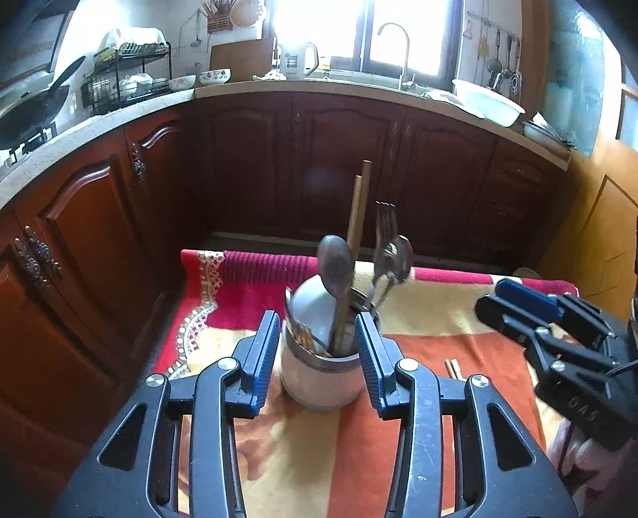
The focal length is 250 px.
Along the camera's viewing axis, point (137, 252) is 0.637 m out.
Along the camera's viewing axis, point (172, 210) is 0.816 m out.
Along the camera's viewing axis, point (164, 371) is 0.267 m out.
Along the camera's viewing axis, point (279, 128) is 0.820 m out.
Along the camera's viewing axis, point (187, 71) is 1.014 m out.
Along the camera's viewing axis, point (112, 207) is 0.496 m out.
